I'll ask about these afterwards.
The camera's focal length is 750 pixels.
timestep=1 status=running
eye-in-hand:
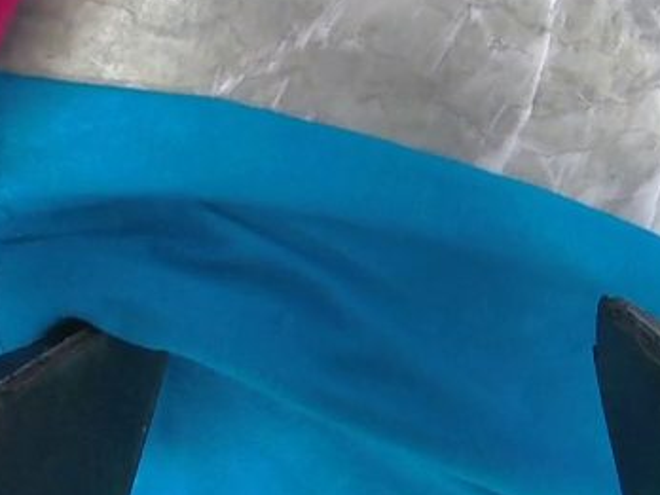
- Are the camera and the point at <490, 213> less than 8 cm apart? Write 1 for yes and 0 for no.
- 0
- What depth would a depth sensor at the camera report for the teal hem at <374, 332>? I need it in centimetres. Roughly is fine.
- ~16 cm
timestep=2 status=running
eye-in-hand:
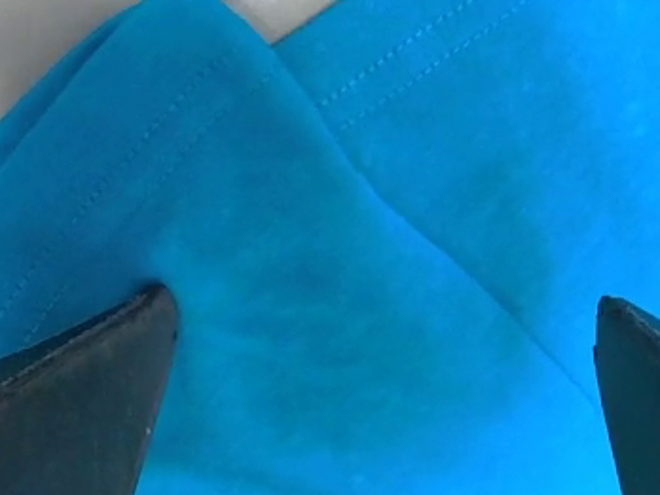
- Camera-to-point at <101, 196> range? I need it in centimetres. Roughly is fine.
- ~14 cm
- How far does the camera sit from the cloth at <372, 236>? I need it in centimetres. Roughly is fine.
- ~15 cm
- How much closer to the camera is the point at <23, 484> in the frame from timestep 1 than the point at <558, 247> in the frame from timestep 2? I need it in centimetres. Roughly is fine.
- 7 cm
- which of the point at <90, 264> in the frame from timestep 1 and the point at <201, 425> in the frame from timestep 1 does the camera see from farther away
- the point at <201, 425> in the frame from timestep 1
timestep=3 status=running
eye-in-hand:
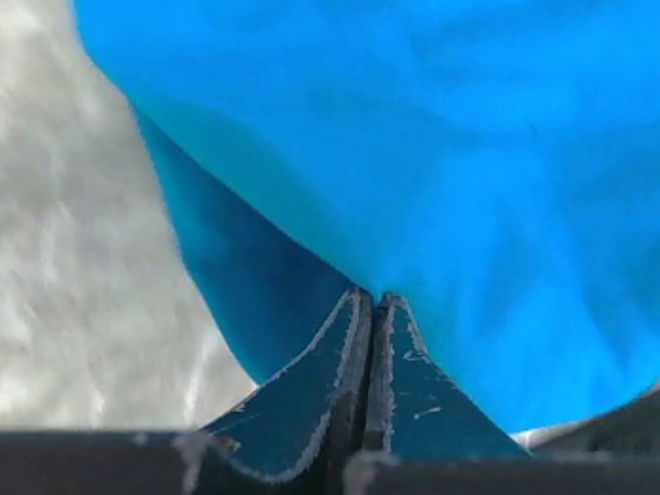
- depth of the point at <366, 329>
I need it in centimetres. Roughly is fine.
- ~12 cm
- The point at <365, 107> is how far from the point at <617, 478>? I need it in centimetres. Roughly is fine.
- ~23 cm
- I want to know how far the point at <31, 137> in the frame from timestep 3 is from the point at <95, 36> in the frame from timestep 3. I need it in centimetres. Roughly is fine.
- ~4 cm
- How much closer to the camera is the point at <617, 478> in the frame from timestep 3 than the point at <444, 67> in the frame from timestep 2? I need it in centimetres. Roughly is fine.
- 11 cm
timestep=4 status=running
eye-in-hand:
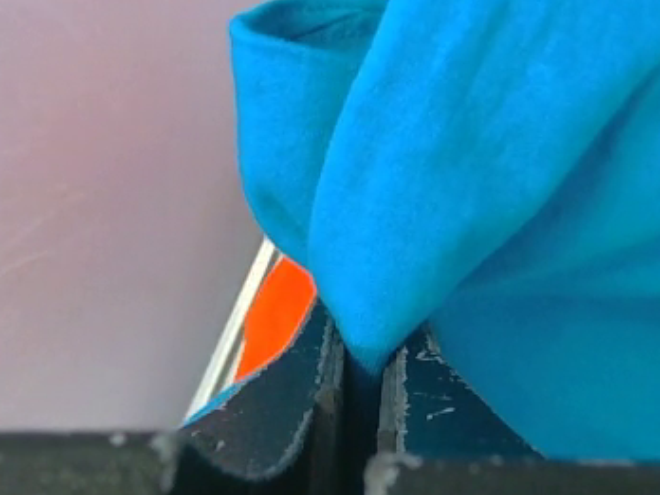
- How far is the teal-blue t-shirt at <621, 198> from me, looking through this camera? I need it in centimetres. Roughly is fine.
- ~13 cm
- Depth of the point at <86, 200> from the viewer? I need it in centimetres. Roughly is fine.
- ~38 cm
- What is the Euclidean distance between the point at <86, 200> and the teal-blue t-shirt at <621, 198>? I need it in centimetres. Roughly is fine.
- ~30 cm
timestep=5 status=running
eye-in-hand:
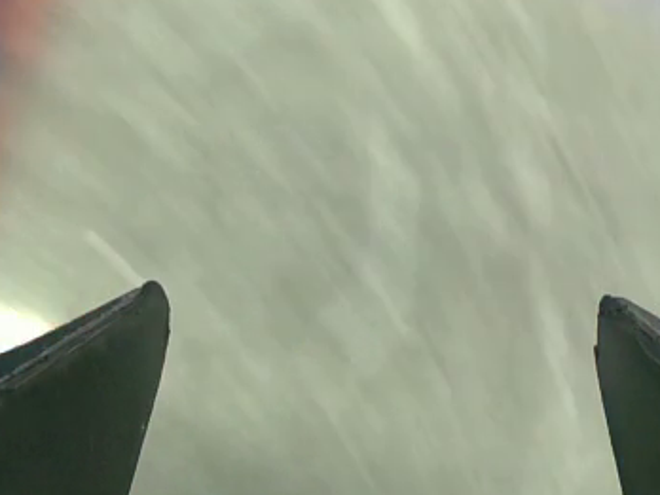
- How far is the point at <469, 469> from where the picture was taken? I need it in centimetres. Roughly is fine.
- ~42 cm
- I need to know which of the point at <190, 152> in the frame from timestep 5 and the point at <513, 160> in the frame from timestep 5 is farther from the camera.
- the point at <513, 160> in the frame from timestep 5
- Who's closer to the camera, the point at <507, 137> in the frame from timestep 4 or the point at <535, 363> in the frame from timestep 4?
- the point at <507, 137> in the frame from timestep 4
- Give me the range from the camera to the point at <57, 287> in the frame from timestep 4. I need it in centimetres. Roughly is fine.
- ~38 cm
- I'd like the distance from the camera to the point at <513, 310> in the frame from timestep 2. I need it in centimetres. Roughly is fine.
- ~17 cm
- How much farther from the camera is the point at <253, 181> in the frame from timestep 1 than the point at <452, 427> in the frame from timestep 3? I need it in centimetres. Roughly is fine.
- 6 cm
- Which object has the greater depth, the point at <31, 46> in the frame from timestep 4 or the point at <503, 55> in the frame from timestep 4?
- the point at <31, 46> in the frame from timestep 4
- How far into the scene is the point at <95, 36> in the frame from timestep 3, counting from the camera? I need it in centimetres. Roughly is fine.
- ~26 cm
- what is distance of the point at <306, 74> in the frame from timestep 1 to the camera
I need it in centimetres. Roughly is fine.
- ~14 cm
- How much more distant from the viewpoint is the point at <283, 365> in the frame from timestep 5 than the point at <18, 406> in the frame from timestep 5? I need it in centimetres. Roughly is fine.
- ~30 cm
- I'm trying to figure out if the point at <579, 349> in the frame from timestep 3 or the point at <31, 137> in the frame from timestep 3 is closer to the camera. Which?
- the point at <579, 349> in the frame from timestep 3
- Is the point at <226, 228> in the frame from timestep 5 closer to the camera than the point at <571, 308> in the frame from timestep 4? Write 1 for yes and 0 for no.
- 0
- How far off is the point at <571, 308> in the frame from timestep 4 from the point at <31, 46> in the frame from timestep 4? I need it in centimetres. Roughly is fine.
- ~27 cm
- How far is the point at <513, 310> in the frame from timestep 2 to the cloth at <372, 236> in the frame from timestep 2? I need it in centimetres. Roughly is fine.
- ~4 cm
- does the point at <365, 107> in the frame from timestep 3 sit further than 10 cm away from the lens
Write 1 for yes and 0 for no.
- 1
